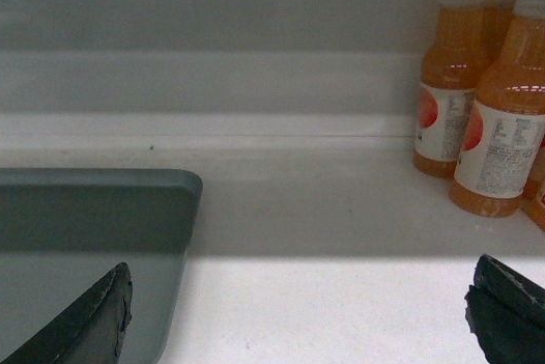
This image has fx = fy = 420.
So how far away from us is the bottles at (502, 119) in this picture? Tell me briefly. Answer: The bottles at (502, 119) sit 355 millimeters from the camera.
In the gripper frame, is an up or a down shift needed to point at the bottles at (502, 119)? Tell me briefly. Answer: The gripper should go down.
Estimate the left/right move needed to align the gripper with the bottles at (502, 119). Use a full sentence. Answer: The side offset from the fingertips to the bottles at (502, 119) works out to 194 millimeters to the right.
